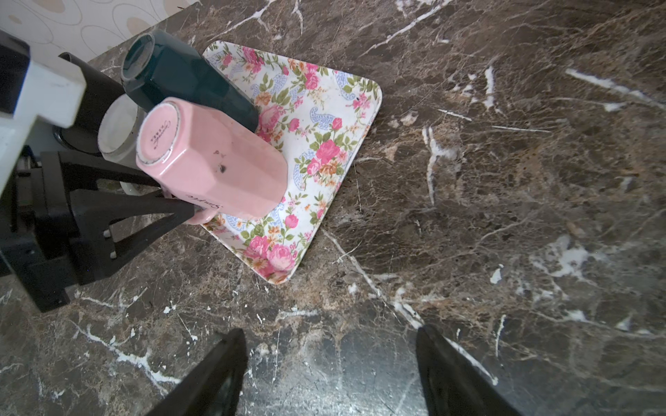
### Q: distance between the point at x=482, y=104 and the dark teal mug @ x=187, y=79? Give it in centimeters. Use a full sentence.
Taking depth into account, the point at x=482, y=104 and the dark teal mug @ x=187, y=79 are 26.8cm apart.

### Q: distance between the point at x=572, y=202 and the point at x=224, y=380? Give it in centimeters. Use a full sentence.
Taking depth into account, the point at x=572, y=202 and the point at x=224, y=380 are 23.6cm apart.

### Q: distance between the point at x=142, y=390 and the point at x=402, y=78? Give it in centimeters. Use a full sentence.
Taking depth into account, the point at x=142, y=390 and the point at x=402, y=78 are 44.0cm apart.

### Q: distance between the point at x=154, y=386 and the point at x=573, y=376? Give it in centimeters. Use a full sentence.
Taking depth into account, the point at x=154, y=386 and the point at x=573, y=376 are 38.9cm apart.

